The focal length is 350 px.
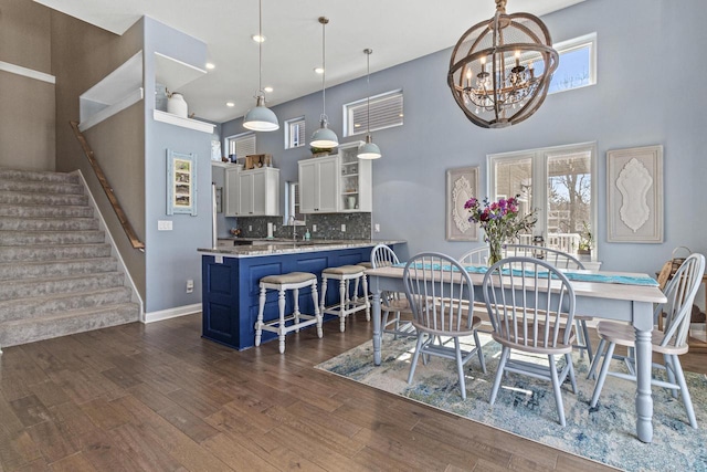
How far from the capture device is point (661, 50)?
360 centimetres

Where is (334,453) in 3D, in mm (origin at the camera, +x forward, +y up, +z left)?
(1786, -1114, 99)

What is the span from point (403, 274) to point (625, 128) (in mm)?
3193

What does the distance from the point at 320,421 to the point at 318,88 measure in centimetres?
581

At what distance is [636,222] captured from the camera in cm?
369

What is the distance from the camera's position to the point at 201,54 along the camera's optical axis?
15.9 feet

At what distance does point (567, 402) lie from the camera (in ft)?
7.48

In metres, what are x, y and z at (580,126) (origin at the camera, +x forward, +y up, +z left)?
(4.03, 1.26, -2.62)

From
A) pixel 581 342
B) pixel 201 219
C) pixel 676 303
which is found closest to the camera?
pixel 676 303

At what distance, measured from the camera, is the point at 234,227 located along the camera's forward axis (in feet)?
27.0

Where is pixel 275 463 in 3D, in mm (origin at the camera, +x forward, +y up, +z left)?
(1710, -1115, 382)

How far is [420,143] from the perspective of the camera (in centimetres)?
530

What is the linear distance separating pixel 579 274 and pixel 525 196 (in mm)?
2167

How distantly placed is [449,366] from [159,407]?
6.96 feet

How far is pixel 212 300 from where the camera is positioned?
3.57 meters

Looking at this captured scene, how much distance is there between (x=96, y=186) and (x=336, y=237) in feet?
12.5

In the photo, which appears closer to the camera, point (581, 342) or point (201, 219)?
point (581, 342)

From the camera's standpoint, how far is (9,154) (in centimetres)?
629

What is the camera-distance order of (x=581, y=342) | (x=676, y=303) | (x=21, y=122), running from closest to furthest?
(x=676, y=303) < (x=581, y=342) < (x=21, y=122)

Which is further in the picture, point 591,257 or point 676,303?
point 591,257

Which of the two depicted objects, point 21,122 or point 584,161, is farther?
point 21,122

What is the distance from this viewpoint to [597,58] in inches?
155

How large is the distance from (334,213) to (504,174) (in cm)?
299
